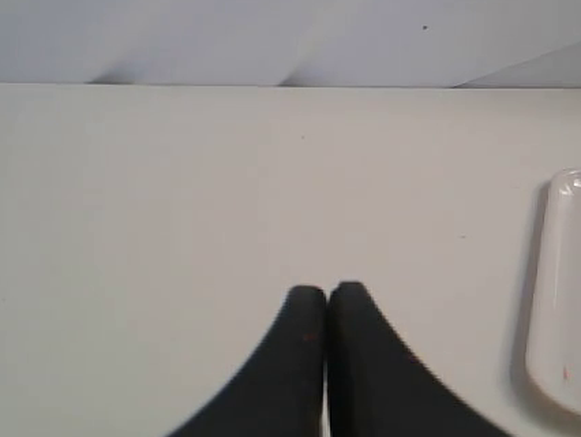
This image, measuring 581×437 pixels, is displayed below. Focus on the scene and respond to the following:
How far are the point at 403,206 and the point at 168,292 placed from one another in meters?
0.190

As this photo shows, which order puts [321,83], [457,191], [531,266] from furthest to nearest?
[321,83]
[457,191]
[531,266]

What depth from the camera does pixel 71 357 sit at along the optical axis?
0.400m

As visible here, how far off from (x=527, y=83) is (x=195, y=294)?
0.442 meters

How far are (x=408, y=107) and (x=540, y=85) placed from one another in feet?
0.483

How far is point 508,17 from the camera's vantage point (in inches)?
25.38

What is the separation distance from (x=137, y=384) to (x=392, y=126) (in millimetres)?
361

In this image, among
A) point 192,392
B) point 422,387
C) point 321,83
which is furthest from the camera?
point 321,83

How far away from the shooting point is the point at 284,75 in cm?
71.8

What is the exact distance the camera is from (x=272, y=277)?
1.481ft

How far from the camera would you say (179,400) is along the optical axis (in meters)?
0.369

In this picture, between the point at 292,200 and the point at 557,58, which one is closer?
the point at 292,200

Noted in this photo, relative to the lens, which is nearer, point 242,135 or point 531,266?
point 531,266

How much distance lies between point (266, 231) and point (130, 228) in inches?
4.04

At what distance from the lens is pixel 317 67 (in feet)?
2.317

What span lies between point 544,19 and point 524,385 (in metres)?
0.417

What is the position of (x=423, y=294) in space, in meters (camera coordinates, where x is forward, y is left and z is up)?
(0.430, -0.085, -0.048)

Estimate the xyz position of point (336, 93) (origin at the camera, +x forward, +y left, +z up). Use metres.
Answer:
(0.711, -0.049, 0.134)

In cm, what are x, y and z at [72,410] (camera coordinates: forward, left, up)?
(36.7, 11.4, -10.0)

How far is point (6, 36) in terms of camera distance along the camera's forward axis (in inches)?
28.38

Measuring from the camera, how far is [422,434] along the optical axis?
7.5cm

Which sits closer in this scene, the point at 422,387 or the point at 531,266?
the point at 422,387

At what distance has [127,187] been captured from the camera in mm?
562
